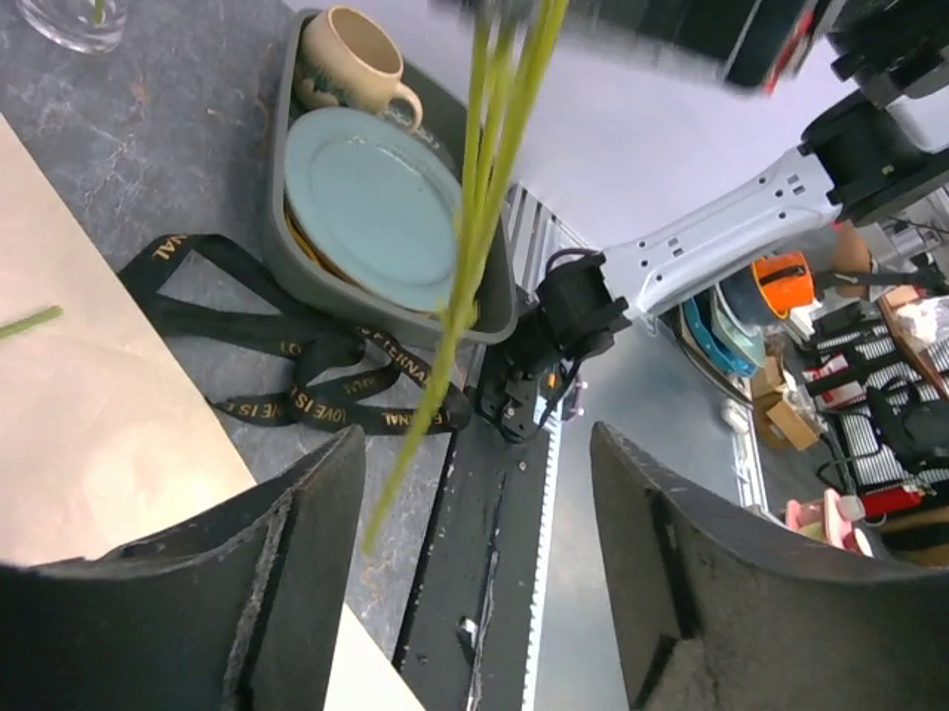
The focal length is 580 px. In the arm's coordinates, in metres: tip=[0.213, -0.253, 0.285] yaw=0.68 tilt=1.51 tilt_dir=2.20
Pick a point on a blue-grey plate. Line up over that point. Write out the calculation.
Blue-grey plate: pixel (374, 199)
Spot straight below the gripper: (180, 610)
Gap right in the picture ≈ 0.063 m
Gap up in the picture ≈ 0.370 m
Picture right, in the arm's axes = (cos(yaw), sin(yaw)) = (cos(0.68), sin(0.68)) = (0.778, 0.629)
Picture up, in the arm's axes = (-sin(yaw), cos(yaw)) = (-0.629, 0.778)
Move = gap right · picture right + gap up · picture up = 0.063 · (0.778, 0.629) + 0.370 · (-0.629, 0.778) = (-0.184, 0.327) m
Target = tip + move = (0.213, -0.253) + (-0.184, 0.327) = (0.029, 0.074) m
Distance to move = √((-0.184)² + 0.327²) = 0.375 m
Lined up already (within 0.02 m)? 0.375 ≥ 0.02, so no
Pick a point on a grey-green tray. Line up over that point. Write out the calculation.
Grey-green tray: pixel (341, 299)
Spot straight below the gripper: (180, 610)
Gap right in the picture ≈ 0.044 m
Gap up in the picture ≈ 0.225 m
Picture right, in the arm's axes = (cos(yaw), sin(yaw)) = (cos(0.68), sin(0.68)) = (0.778, 0.629)
Picture up, in the arm's axes = (-sin(yaw), cos(yaw)) = (-0.629, 0.778)
Move = gap right · picture right + gap up · picture up = 0.044 · (0.778, 0.629) + 0.225 · (-0.629, 0.778) = (-0.107, 0.203) m
Target = tip + move = (0.213, -0.253) + (-0.107, 0.203) = (0.106, -0.050) m
Distance to move = √((-0.107)² + 0.203²) = 0.229 m
Lined up already (within 0.02 m)? 0.229 ≥ 0.02, so no
